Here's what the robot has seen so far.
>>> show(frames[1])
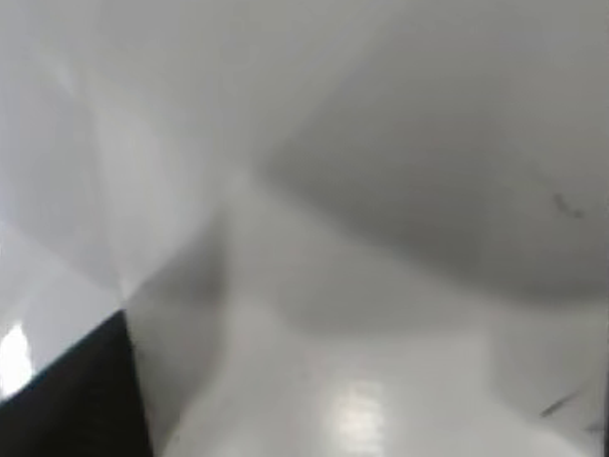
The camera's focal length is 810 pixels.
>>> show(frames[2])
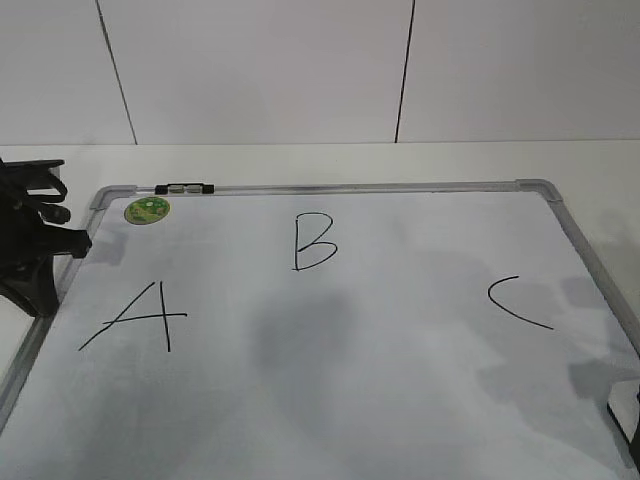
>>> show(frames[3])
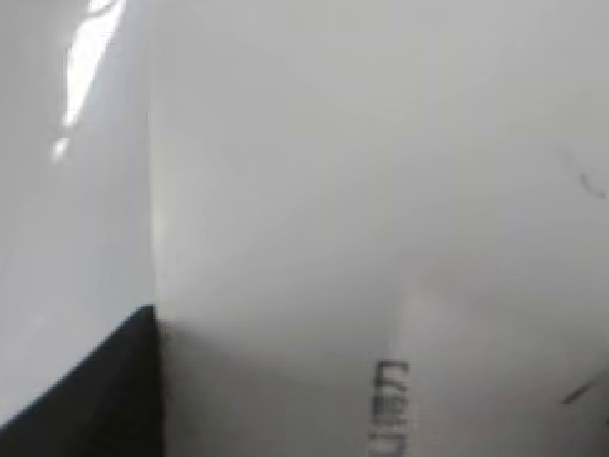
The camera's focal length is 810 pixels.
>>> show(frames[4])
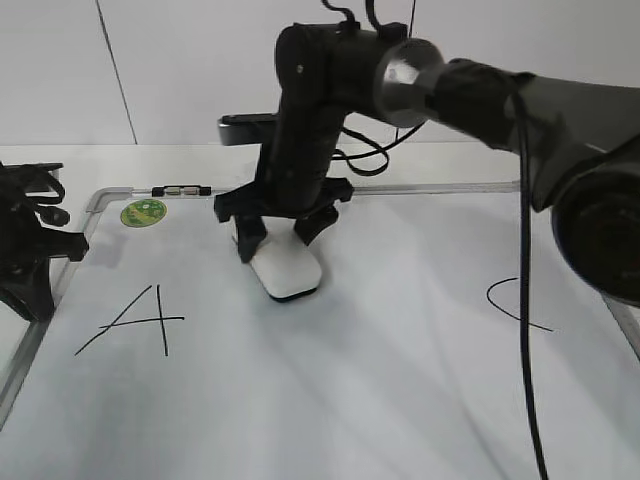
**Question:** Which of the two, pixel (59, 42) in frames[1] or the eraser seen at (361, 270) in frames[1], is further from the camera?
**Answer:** Pixel (59, 42) in frames[1].

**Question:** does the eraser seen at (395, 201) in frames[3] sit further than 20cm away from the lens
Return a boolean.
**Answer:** False

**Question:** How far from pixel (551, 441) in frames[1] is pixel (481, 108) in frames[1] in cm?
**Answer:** Around 4cm.

